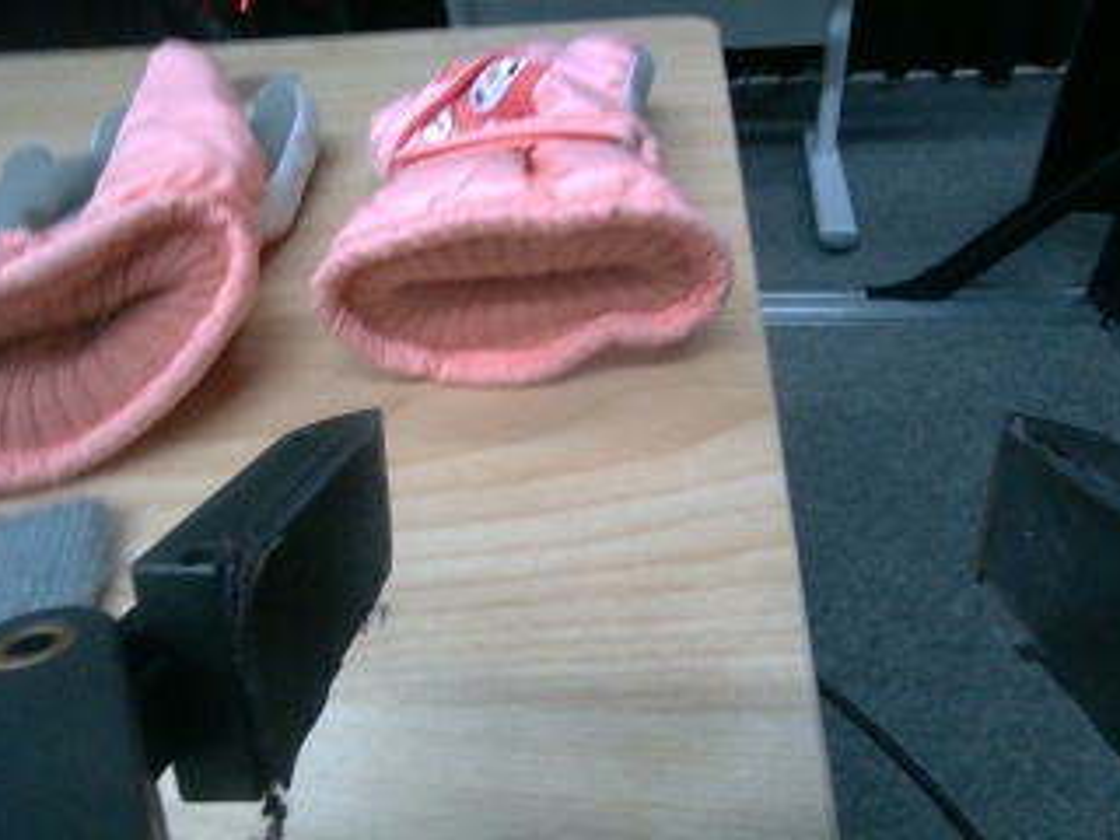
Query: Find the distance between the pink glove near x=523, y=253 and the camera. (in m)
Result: Estimated at 0.18 m.
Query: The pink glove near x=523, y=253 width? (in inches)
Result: I'd put it at 3 in.
